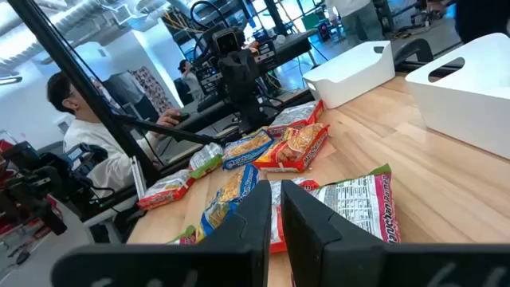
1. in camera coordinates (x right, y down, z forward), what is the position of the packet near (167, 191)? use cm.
(-19.7, 10.7, 59.5)
